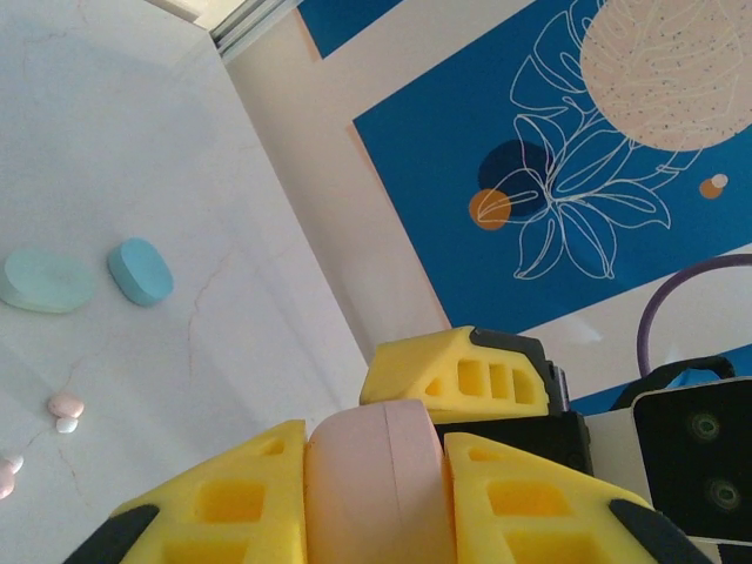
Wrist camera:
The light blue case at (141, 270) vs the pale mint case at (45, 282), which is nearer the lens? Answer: Between the light blue case at (141, 270) and the pale mint case at (45, 282), the one closer to the camera is the pale mint case.
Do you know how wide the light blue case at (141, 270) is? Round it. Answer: A gripper closing on the light blue case at (141, 270) needs an opening of about 0.05 meters.
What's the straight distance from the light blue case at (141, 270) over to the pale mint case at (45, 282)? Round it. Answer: A string stretched from the light blue case at (141, 270) to the pale mint case at (45, 282) would measure 0.08 meters.
